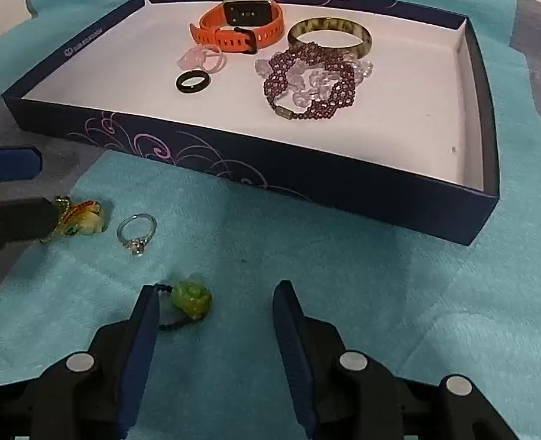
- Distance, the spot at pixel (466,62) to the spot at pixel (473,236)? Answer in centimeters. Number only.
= 14.2
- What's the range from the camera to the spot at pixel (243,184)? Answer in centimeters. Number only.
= 16.8
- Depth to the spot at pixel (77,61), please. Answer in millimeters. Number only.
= 244
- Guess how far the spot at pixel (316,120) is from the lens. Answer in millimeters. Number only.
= 191
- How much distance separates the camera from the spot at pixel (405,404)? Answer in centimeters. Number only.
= 7.2
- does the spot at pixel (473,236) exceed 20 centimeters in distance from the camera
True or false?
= false
